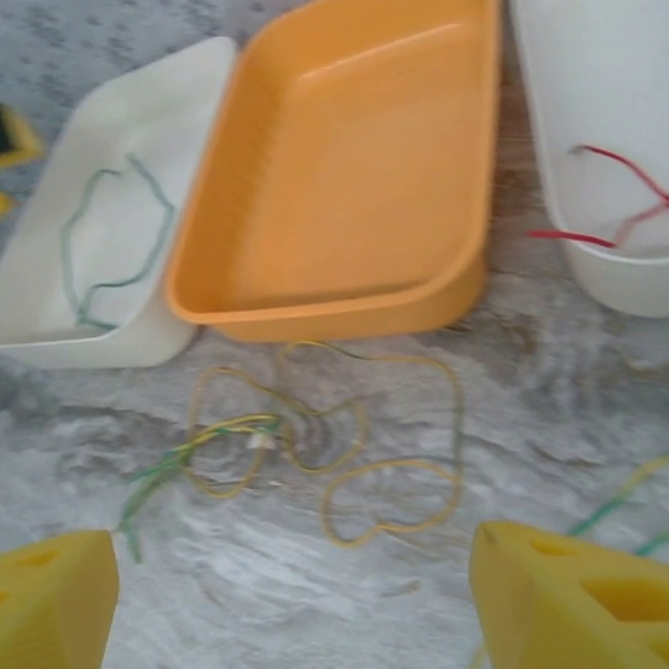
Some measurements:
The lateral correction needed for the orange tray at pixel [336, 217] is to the right.
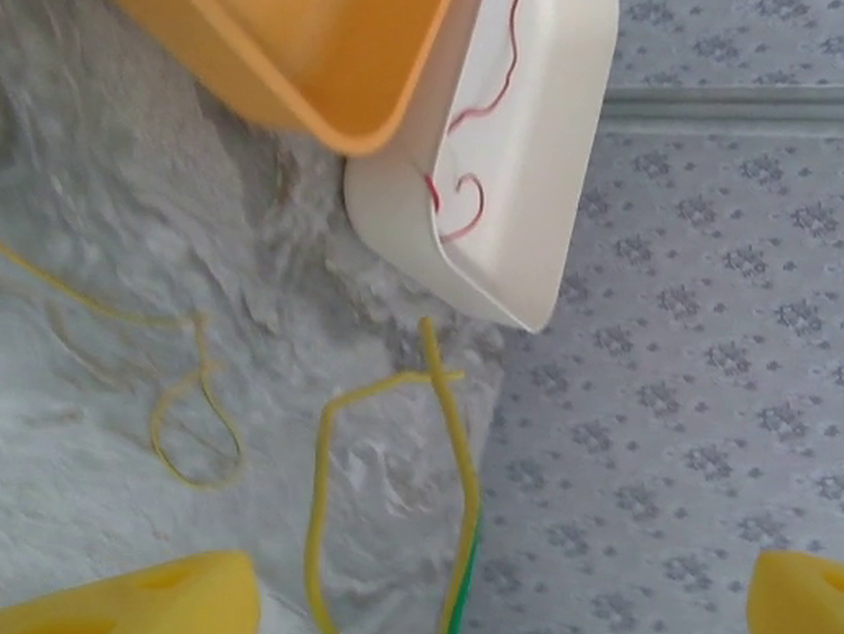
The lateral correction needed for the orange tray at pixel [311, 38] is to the left.
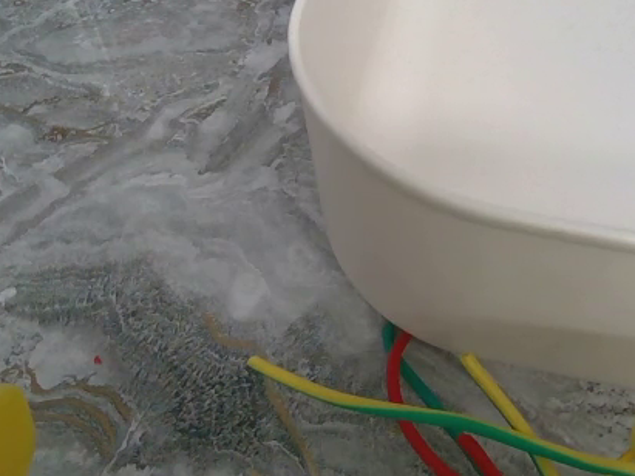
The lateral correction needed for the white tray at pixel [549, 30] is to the right.
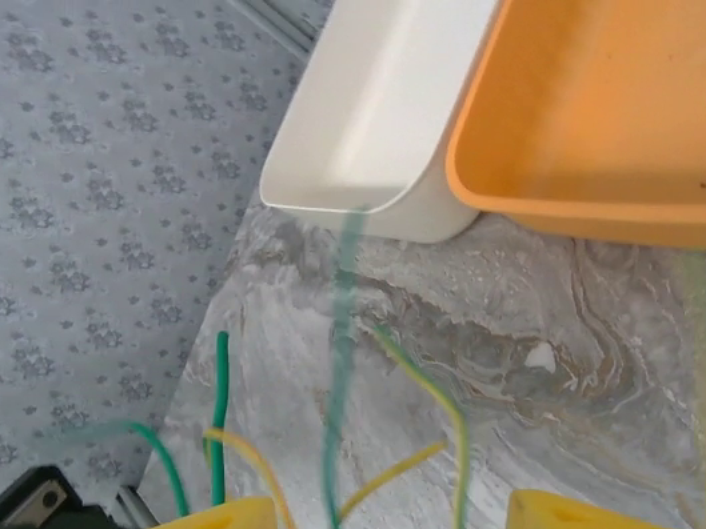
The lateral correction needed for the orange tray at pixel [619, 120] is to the right.
